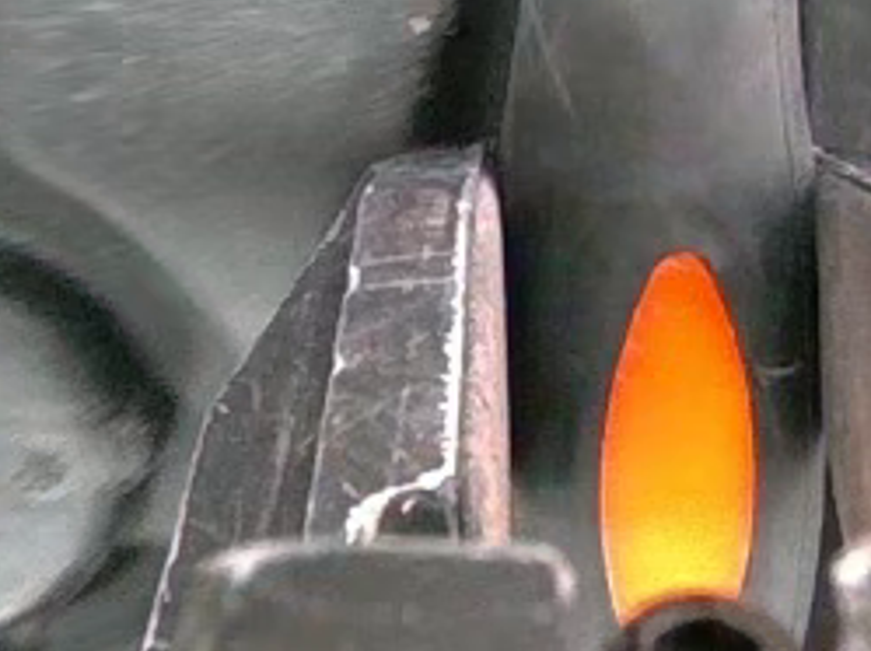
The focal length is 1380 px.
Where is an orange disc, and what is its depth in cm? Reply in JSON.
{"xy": [683, 418], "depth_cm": 9.3}
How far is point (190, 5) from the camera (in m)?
0.097
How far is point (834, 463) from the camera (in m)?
0.094
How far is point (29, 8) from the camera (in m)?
0.095
